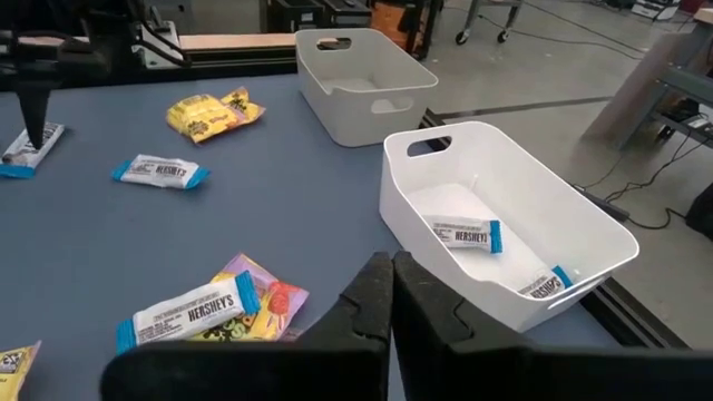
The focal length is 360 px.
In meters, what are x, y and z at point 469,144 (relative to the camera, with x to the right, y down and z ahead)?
(0.119, -0.064, 0.390)

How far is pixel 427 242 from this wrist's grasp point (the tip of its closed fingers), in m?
0.195

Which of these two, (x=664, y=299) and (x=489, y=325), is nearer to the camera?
(x=489, y=325)

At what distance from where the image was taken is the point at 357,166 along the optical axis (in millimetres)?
432

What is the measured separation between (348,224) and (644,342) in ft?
0.870

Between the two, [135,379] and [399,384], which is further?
[399,384]

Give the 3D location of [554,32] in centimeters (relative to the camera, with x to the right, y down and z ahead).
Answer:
(224.0, -195.6, 411.6)

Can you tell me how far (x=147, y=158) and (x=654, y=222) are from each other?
224.0 cm

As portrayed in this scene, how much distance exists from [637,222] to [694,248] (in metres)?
0.248

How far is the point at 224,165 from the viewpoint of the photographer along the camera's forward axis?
15.77 inches

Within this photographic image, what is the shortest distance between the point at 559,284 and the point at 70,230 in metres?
0.420

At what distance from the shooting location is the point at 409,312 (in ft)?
0.259

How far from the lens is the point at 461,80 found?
281.2 centimetres

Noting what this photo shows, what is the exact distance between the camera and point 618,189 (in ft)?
6.465

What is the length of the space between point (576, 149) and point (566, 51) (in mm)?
2062

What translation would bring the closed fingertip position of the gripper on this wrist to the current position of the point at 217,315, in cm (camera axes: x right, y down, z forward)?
(-10.9, 6.0, 14.2)

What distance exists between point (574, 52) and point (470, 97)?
1946 mm

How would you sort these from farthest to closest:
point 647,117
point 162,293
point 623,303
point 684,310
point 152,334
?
point 647,117 → point 684,310 → point 623,303 → point 162,293 → point 152,334

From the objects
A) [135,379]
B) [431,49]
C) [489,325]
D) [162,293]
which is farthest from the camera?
[431,49]

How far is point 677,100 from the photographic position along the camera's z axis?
85.56 inches

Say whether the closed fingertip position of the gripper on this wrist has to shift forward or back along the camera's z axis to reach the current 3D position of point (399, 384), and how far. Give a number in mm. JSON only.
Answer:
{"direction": "forward", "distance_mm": 143}

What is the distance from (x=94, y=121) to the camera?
42.7cm

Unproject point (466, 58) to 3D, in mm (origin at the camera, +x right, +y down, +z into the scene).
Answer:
(944, -1276, 3177)

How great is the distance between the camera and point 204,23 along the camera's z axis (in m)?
2.906

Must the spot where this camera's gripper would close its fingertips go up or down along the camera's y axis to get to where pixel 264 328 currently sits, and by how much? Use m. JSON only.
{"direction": "down", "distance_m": 0.072}

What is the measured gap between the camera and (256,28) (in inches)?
117.08

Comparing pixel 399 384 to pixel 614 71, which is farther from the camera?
pixel 614 71
